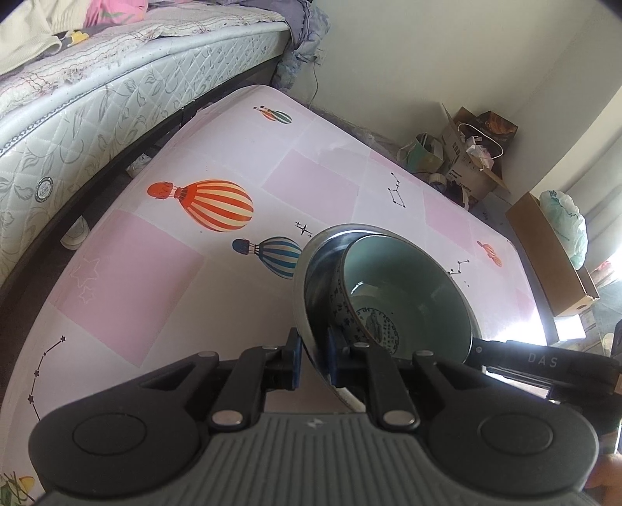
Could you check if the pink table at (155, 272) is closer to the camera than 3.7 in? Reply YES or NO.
NO
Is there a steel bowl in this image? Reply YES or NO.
YES
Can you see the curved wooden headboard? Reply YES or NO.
NO
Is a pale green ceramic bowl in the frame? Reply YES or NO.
YES
